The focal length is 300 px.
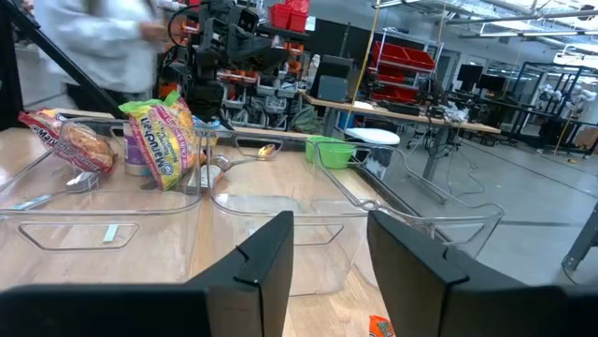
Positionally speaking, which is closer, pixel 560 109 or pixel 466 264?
pixel 466 264

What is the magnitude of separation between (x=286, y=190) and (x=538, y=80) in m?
6.040

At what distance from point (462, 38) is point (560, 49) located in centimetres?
151.3

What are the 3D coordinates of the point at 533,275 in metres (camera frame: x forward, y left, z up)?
(2.006, -1.564, -0.702)

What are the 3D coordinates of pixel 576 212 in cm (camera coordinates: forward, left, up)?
(315.1, -291.8, -44.2)

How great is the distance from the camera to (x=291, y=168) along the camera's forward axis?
0.666 metres

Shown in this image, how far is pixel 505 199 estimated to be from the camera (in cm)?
316.5

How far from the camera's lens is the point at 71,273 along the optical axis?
0.935 ft

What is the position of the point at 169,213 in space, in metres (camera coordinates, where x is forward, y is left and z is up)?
(0.242, 0.105, -0.034)

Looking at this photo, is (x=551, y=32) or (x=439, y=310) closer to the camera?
(x=439, y=310)

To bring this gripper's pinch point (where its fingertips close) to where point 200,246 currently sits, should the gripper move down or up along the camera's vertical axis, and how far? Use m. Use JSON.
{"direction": "down", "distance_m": 0.073}

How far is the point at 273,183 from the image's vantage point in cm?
57.4

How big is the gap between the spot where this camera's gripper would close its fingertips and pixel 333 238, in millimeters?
185

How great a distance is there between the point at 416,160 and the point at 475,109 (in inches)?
41.51

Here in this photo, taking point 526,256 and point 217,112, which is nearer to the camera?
point 217,112

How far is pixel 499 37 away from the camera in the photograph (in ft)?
16.368

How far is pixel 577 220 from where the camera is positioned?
296.8cm

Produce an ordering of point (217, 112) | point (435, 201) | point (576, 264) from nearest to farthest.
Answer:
point (217, 112) → point (576, 264) → point (435, 201)

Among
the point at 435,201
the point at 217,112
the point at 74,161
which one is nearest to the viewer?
the point at 74,161

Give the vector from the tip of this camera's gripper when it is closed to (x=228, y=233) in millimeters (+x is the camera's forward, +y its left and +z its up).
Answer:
(169, 77, -39)

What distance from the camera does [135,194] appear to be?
45.3 centimetres

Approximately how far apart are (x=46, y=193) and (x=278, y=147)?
1.571ft

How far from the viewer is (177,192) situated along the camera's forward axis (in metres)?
0.482

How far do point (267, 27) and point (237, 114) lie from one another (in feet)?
2.186

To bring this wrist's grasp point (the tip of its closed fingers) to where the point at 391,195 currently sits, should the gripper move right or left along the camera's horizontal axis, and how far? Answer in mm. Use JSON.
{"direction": "right", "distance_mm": 166}

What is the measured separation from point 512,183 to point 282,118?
10.207 feet

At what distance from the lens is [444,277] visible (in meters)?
0.060
